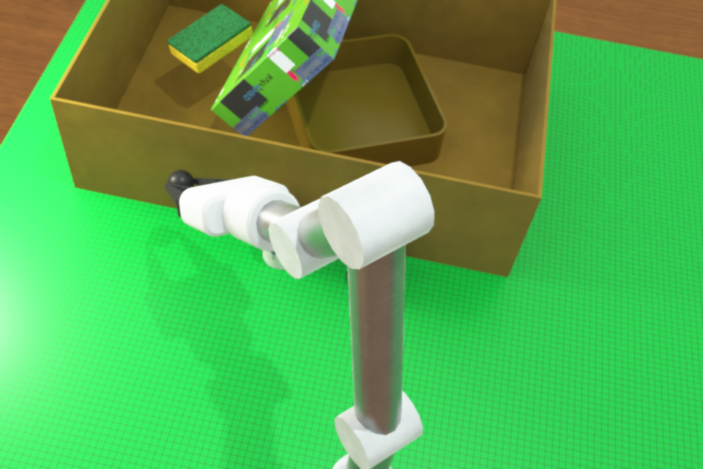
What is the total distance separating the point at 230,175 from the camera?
1078mm

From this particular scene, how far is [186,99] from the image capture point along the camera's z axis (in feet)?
4.183

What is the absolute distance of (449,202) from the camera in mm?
1038

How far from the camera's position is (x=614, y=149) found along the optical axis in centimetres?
129.2

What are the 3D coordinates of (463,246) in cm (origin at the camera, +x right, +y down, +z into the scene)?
(14.5, 1.6, 110.2)

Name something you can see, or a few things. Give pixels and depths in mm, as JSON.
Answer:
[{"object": "sponge", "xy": [210, 38], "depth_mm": 1185}]

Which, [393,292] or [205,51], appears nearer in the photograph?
[393,292]

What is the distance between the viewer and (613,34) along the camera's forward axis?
252.3 centimetres

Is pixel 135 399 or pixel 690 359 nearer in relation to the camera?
pixel 135 399

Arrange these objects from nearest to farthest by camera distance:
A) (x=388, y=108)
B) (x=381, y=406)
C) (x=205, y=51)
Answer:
(x=381, y=406)
(x=205, y=51)
(x=388, y=108)

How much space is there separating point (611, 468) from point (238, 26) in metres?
0.757

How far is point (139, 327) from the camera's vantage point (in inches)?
41.22

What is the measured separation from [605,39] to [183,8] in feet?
5.011

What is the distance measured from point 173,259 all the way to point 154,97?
29.5cm

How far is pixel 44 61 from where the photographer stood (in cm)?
226.2

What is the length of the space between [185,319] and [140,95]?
0.394m

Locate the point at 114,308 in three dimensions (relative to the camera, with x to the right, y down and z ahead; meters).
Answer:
(-0.295, 0.092, 1.060)

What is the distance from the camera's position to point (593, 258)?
1168mm
